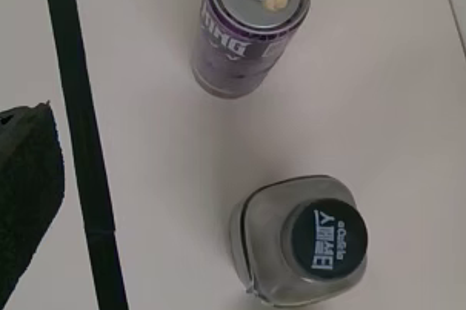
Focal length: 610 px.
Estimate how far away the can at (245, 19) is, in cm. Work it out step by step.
Real size: about 5.4 cm
Endpoints: (200, 10), (296, 29)
Size in pixels = sqrt((296 - 200)^2 + (29 - 10)^2) = 98 px
Depth = focal length * real size / size in pixels = 610 * 5.4 / 98 = 33.6 cm
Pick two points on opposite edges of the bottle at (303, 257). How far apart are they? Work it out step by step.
Real size: about 6.5 cm
Endpoints: (284, 181), (314, 301)
Size in pixels = sqrt((314 - 284)^2 + (301 - 181)^2) = 124 px
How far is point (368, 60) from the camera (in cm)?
49.4
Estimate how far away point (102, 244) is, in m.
0.41
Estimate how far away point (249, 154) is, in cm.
45.1
